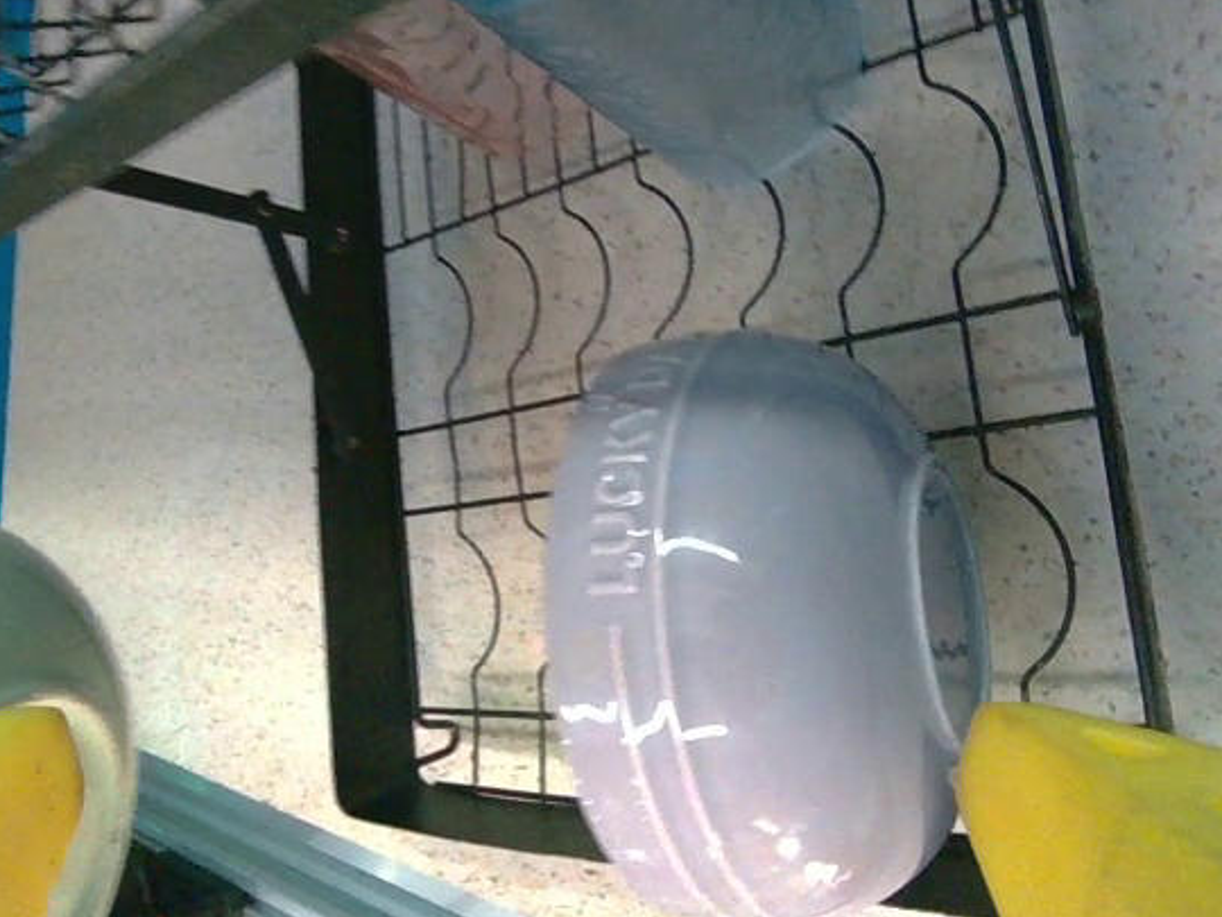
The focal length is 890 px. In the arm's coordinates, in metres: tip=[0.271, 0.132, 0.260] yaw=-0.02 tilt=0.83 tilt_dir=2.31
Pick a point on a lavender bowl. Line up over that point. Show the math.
Lavender bowl: at (761, 628)
Spot straight below the gripper: (825, 637)
Gap right in the image: about -0.010 m
Gap up in the image: about 0.002 m
Image right, in the arm's axes = (cos(yaw), sin(yaw)) = (cos(-0.02), sin(-0.02)) = (1.000, -0.020)
Image up, in the arm's axes = (-sin(yaw), cos(yaw)) = (0.020, 1.000)
Move = gap right * image right + gap up * image up = -0.010 * (1.000, -0.020) + 0.002 * (0.020, 1.000) = (-0.010, 0.002) m
New position = tip + move = (0.271, 0.132) + (-0.010, 0.002) = (0.261, 0.134) m
Distance to move = sqrt((-0.010)^2 + 0.002^2) = 0.010 m
Lined up to begin with (within 0.02 m)? 0.010 < 0.02, so yes
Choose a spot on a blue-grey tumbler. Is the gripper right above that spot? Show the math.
Blue-grey tumbler: at (682, 7)
Spot straight below the gripper: (825, 637)
Gap right in the image: about -0.040 m
Gap up in the image: about 0.162 m
Image right, in the arm's axes = (cos(yaw), sin(yaw)) = (cos(-0.02), sin(-0.02)) = (1.000, -0.020)
Image up, in the arm's axes = (-sin(yaw), cos(yaw)) = (0.020, 1.000)
Move = gap right * image right + gap up * image up = -0.040 * (1.000, -0.020) + 0.162 * (0.020, 1.000) = (-0.037, 0.163) m
New position = tip + move = (0.271, 0.132) + (-0.037, 0.163) = (0.234, 0.295) m
Distance to move = sqrt((-0.037)^2 + 0.163^2) = 0.167 m
Lined up (within 0.02 m)? 0.167 >= 0.02, so no
